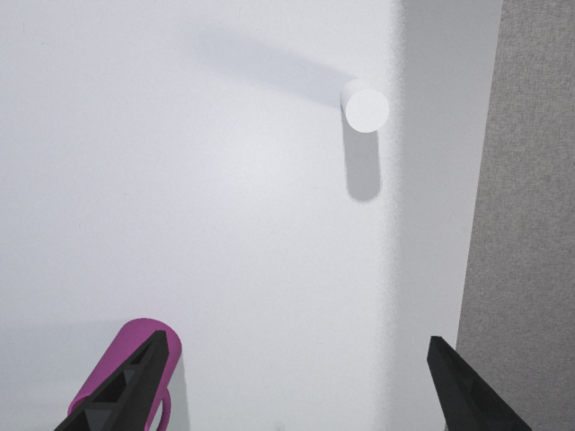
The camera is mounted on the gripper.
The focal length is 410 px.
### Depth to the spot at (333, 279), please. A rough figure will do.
434 millimeters

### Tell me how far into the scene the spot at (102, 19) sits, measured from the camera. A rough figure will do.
346 millimeters

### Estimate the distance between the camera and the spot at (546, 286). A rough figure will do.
1249 millimeters

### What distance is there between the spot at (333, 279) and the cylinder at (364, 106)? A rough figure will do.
206 millimeters

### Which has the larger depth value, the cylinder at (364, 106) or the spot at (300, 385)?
the spot at (300, 385)

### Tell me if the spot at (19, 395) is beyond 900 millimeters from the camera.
no

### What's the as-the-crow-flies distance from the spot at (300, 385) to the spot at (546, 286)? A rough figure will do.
1082 millimeters

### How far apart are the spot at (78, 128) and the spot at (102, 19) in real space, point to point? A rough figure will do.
102 millimeters

